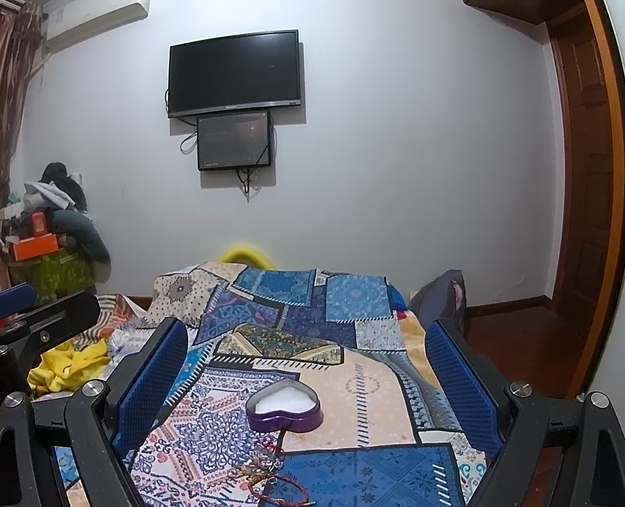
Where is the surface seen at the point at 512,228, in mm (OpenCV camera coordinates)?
(1247, -143, 1690)

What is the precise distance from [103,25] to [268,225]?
1.761 meters

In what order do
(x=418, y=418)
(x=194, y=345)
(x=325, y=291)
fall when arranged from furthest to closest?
(x=325, y=291)
(x=194, y=345)
(x=418, y=418)

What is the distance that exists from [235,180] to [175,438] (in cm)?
144.7

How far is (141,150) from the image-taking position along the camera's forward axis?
1.557 m

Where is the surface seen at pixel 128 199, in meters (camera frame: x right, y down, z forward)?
(-1.081, -0.308, 1.622)

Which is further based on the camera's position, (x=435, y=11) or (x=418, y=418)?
(x=435, y=11)

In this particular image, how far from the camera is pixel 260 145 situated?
149.8cm

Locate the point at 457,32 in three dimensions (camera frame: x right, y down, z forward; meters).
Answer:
(0.876, -1.295, 1.398)

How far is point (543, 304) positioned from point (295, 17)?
2.447 metres

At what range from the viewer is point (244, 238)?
1.690 m

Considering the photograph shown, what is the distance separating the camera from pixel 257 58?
54.60 inches

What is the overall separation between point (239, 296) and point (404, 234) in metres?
1.083

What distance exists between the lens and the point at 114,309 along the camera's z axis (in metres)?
1.084

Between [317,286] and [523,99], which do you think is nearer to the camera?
[317,286]

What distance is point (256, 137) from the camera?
148.8 centimetres

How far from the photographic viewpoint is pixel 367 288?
0.966 m

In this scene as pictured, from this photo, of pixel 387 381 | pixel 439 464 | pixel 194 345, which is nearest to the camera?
pixel 439 464

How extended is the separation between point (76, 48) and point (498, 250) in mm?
3095

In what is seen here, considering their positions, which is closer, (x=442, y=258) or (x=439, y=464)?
(x=439, y=464)

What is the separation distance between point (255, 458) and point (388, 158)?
5.069 ft

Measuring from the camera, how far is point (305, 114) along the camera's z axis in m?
1.532

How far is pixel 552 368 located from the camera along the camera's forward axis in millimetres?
1217
